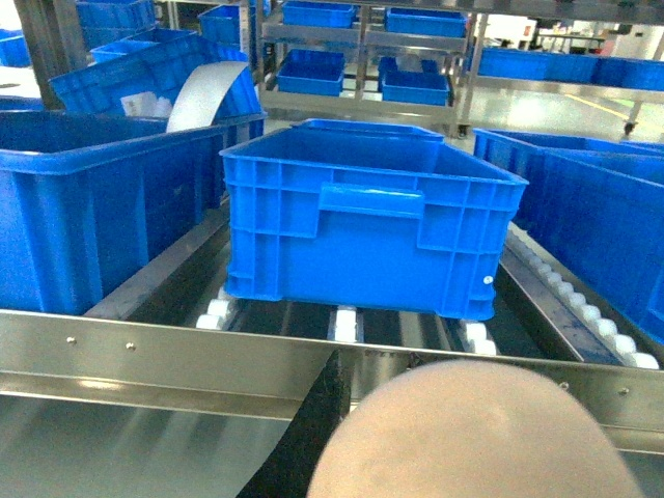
[request] Are the camera and the spot at pixel <433, 167> more than 40 cm apart? Write 1 for yes and 0 for no.
[reply] 1
[request] Distance of the spot at pixel <6, 329> from the lens in centimetres? Reply in plain English.
[reply] Roughly 39.7 cm.
[request] Check whether the distance from the camera to the spot at pixel <628, 234> is below 110 cm. Write 1 for yes and 0 for no.
[reply] 1
[request] nearer the camera? the spot at pixel <510, 272> or the spot at pixel <22, 257>
Reply in plain English.
[reply] The spot at pixel <22, 257>, it seems.
[request] how about the spot at pixel <236, 349>, is it farther than 90 cm from the camera
Write 1 for yes and 0 for no.
[reply] 0
[request] need distance the spot at pixel <236, 349> to the spot at pixel <6, 329>
I need it in centimetres. Reply in plain English.
[reply] Around 22.2 cm.
[request] Where along the depth axis is the spot at pixel <81, 122>, counting from the camera in centimetres? Reply in plain English.
[reply] That's 75.0 cm.
[request] Quick check: how far is the spot at pixel <22, 257> from the spot at pixel <628, 234> in centimetres? Reply in plain English.
[reply] Straight line: 68.4 cm.
